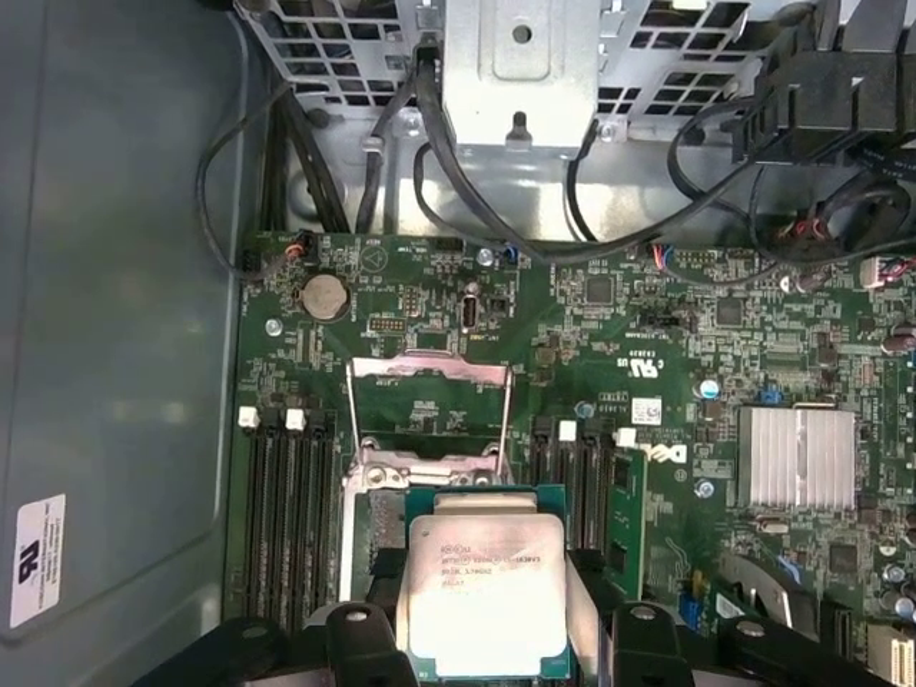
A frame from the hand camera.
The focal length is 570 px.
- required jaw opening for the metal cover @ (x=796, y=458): 4.6 cm
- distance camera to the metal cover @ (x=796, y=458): 23.7 cm
